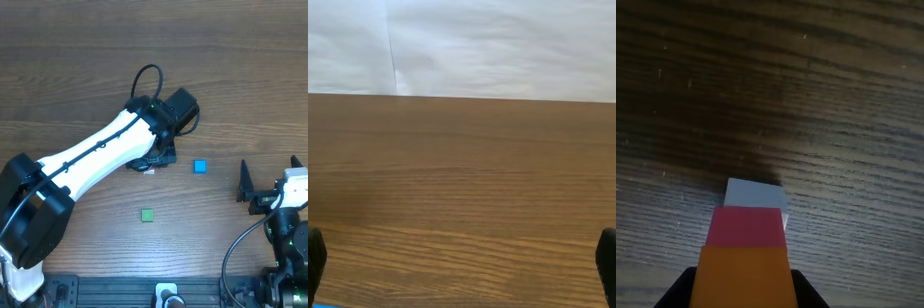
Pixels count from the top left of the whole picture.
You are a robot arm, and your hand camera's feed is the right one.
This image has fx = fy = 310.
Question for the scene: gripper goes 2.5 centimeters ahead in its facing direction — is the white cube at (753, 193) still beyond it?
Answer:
yes
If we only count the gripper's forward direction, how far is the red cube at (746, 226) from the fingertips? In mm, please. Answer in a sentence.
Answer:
Along the gripper's pointing direction, the red cube at (746, 226) lies ahead of the fingertips by 16 millimeters.
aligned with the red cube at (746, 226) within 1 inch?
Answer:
yes
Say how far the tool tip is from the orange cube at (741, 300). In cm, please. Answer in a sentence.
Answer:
The straight-line distance between the gripper tips and the orange cube at (741, 300) is 2.3 centimeters.
